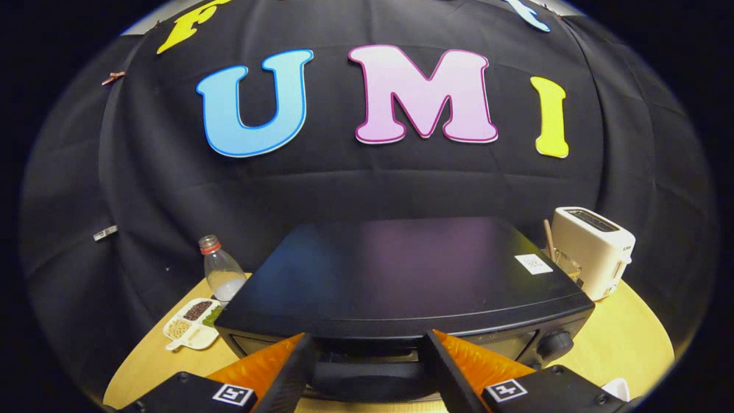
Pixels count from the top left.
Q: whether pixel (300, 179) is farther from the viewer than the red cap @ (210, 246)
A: Yes
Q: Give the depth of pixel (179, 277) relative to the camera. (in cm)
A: 58.1cm
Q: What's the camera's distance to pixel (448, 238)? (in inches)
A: 10.2in
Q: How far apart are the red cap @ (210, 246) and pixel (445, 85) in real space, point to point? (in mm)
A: 599mm
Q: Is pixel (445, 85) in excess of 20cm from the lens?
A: Yes
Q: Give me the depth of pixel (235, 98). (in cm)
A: 48.1cm
